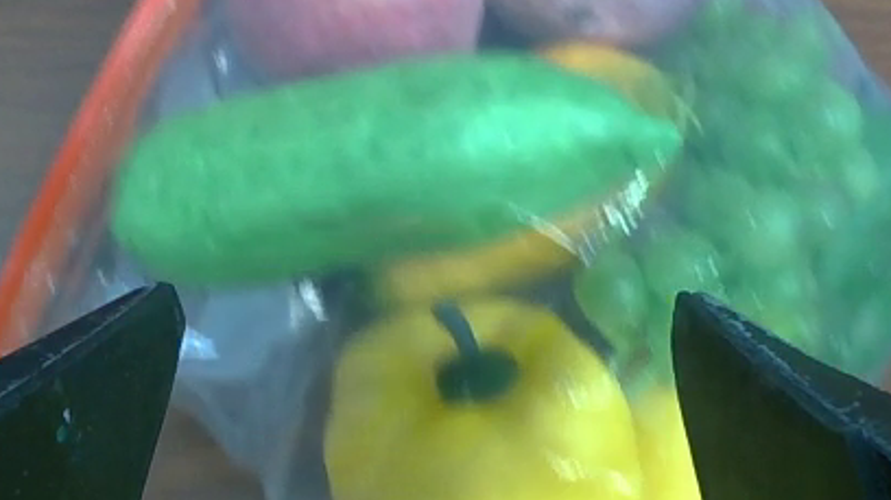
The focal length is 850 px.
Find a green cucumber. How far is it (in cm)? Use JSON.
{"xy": [448, 151], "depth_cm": 18.0}
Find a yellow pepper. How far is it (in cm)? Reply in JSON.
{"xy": [483, 468], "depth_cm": 18.0}
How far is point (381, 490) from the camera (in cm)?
18.3
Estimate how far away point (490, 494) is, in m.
0.18
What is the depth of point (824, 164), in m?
0.22
